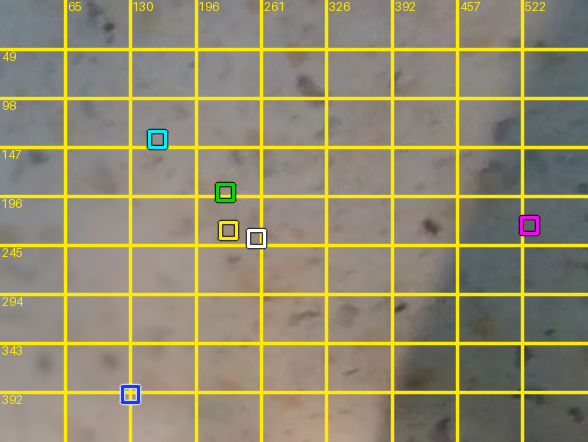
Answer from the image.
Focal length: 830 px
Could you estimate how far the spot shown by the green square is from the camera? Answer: Around 83 mm.
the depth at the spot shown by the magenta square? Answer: Around 79 mm.
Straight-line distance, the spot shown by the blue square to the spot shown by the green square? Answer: Around 25 mm.
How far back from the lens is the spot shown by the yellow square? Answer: Around 84 mm.
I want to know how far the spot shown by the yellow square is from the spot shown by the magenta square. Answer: Around 30 mm.
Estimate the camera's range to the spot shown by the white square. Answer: Around 84 mm.
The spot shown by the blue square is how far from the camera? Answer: Around 90 mm.
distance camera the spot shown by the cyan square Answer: Around 83 mm.
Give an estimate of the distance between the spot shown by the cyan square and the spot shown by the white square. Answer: Around 13 mm.
